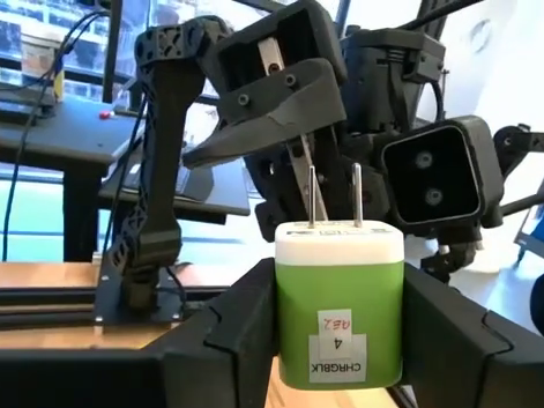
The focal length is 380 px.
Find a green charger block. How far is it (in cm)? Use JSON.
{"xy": [337, 258], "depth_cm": 8.9}
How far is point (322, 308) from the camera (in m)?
0.09
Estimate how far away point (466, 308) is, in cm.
7.5
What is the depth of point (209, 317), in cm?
7.0
